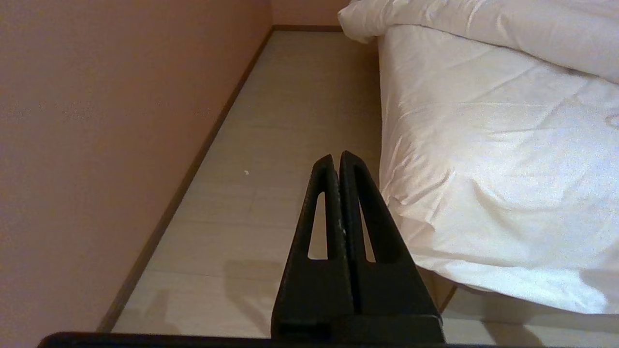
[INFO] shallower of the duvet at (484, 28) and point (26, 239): point (26, 239)
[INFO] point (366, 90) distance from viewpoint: 1.718 m
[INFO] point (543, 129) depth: 0.501 m
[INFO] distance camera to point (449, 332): 0.818 m
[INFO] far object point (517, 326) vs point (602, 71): point (517, 326)
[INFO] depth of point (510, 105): 0.547 m
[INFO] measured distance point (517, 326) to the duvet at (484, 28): 0.756 m
